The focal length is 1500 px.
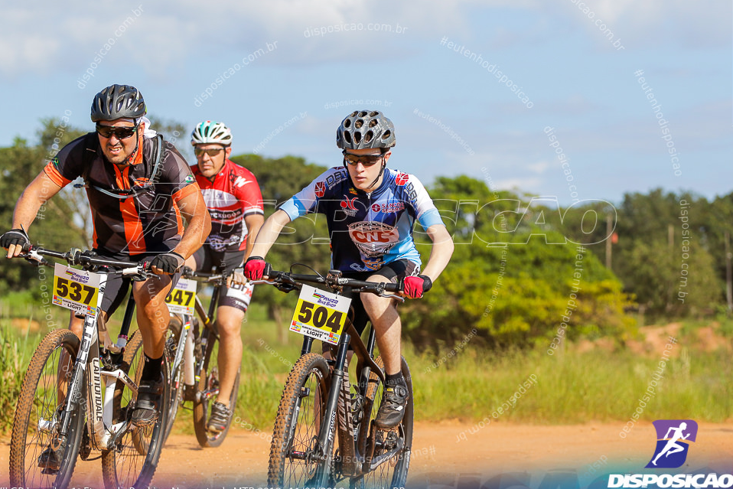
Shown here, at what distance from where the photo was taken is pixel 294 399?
7554 millimetres

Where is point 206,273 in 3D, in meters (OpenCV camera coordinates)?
(-1.26, 0.23, 11.83)

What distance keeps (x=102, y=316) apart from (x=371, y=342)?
1635 millimetres

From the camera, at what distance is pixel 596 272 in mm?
48578

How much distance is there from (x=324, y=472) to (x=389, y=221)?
1.83m

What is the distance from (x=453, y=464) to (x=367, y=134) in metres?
4.49

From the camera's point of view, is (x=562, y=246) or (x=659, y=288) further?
(x=659, y=288)

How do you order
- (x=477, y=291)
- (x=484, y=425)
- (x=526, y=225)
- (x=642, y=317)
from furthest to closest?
1. (x=642, y=317)
2. (x=526, y=225)
3. (x=477, y=291)
4. (x=484, y=425)

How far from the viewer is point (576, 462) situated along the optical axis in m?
13.0

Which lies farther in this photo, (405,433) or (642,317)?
(642,317)

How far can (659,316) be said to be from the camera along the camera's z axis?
62964 mm

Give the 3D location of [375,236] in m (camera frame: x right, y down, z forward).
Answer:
(0.05, -0.05, 9.29)

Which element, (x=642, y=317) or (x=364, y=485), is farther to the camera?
(x=642, y=317)

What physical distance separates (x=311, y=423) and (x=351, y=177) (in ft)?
5.13

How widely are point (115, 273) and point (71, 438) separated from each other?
3.20ft

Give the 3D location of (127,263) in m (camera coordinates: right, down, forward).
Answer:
(-1.37, 0.11, 8.58)

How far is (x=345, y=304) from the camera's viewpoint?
8352mm

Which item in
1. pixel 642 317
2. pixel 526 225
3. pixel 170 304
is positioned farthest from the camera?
pixel 642 317

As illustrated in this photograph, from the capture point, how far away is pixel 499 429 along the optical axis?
16.4 m

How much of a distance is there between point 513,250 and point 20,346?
3198 centimetres

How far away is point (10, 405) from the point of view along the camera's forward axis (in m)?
12.9

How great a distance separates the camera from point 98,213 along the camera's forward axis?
9918 mm

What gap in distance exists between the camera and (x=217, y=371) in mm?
13357
